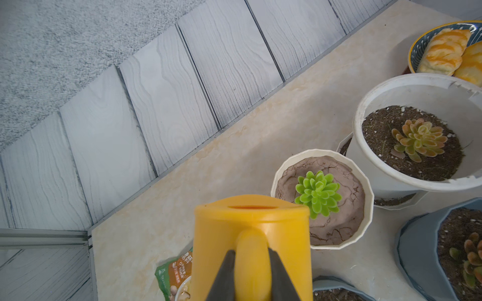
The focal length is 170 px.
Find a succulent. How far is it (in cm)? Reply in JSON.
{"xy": [317, 188], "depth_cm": 23.6}
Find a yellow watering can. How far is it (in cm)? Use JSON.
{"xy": [251, 262], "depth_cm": 6.2}
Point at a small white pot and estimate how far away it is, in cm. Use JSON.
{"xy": [312, 153], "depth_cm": 27.2}
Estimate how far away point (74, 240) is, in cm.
47.8
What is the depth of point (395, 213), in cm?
31.2
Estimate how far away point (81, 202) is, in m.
0.43
